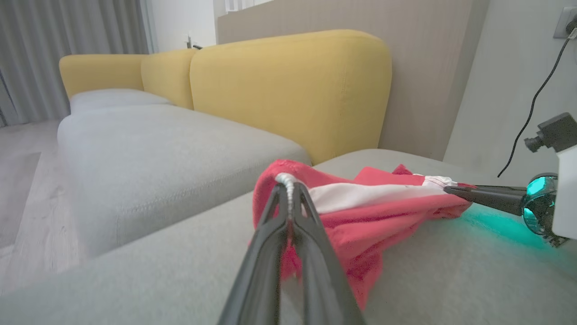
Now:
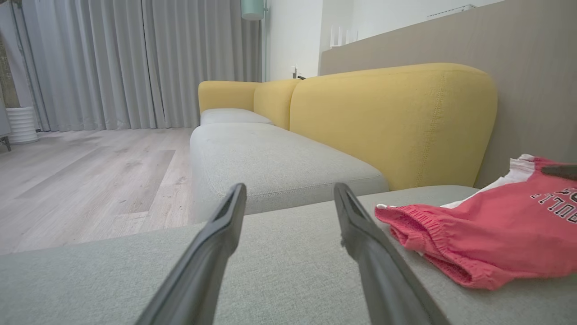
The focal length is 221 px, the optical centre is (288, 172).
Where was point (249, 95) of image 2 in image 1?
[135, 71]
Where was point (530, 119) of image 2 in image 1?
[417, 82]
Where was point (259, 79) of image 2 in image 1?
[145, 50]
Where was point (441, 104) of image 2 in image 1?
[348, 72]
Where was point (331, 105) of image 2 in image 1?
[238, 78]
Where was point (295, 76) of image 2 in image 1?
[190, 45]
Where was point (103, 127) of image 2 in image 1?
out of view
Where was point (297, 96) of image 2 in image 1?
[196, 69]
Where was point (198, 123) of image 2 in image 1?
[68, 113]
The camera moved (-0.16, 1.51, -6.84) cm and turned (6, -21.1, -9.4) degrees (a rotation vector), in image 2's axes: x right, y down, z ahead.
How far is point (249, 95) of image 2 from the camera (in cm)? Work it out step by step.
Same point in image 1: (135, 71)
Lens distortion: small
Without the rotation = (135, 71) rotated by (-6, 21.1, 9.4) degrees = (250, 97)
Parallax in y = 97 − 95 = 2 px, too small to triangulate
Depth ≈ 262.4 cm
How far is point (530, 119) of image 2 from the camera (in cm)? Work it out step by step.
Same point in image 1: (417, 82)
Lens distortion: too large to triangulate
Depth ≈ 61.8 cm
